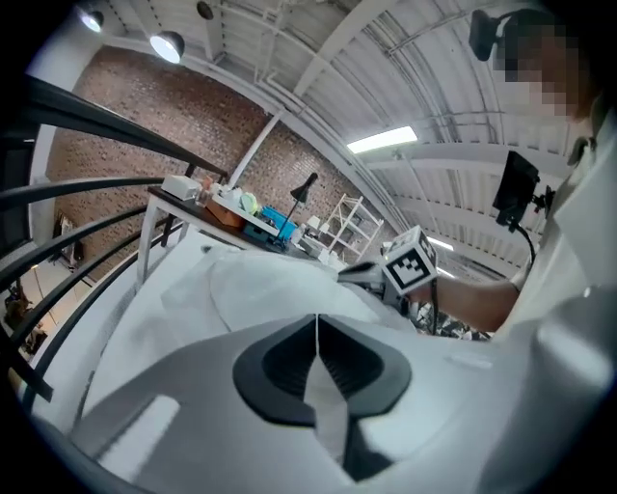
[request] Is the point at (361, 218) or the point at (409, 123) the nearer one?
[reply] The point at (409, 123)
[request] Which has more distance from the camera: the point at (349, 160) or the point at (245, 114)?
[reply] The point at (349, 160)
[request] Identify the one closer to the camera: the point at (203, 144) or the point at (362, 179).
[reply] The point at (203, 144)
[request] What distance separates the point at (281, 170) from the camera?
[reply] Approximately 8.7 ft
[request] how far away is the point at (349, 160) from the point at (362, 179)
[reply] Approximately 2.3 ft
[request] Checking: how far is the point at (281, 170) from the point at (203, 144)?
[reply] Approximately 5.0 ft
